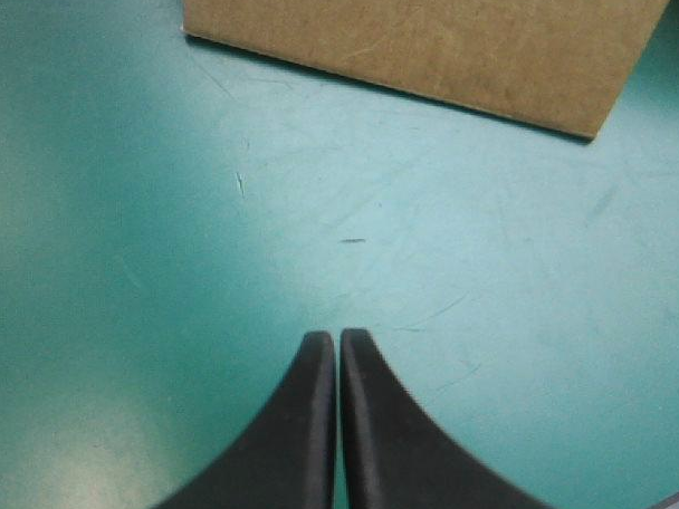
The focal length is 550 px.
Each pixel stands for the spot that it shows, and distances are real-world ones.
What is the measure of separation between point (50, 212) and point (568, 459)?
21.7 centimetres

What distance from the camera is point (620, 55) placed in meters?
0.21

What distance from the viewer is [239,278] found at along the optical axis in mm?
216

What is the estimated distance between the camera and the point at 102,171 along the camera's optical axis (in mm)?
223

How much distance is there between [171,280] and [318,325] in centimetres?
6.0

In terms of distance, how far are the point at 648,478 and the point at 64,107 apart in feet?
0.88

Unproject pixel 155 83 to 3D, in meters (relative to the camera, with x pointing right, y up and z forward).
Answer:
(-0.078, 0.073, 0.231)

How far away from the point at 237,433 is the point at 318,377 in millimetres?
124

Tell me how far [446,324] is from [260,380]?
0.240ft

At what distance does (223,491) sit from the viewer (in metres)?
0.07

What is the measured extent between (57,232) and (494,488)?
0.668ft

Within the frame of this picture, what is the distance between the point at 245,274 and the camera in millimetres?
216

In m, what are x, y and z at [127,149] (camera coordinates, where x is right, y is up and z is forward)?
(-0.087, 0.044, 0.225)

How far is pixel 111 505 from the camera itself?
20.0cm

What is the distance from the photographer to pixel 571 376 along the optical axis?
0.21 meters

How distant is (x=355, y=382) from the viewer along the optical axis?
0.309ft

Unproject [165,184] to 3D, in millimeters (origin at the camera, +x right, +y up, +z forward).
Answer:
(-70, 28, 223)

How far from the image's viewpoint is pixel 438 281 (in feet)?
0.71
